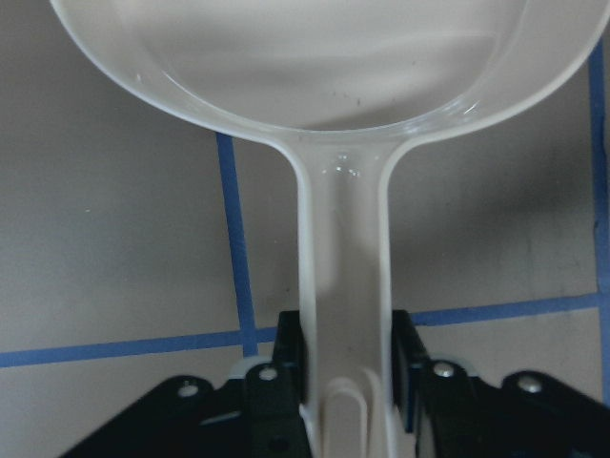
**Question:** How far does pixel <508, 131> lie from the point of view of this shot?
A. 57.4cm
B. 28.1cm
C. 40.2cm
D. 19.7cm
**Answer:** B

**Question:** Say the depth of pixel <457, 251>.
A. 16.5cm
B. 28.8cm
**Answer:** B

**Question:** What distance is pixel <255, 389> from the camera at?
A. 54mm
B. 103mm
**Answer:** B

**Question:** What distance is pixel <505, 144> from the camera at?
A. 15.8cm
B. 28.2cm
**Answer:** B

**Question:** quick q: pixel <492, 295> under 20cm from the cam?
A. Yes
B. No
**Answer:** B

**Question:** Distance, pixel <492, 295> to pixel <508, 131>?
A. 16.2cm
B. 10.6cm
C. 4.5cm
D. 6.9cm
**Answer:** B

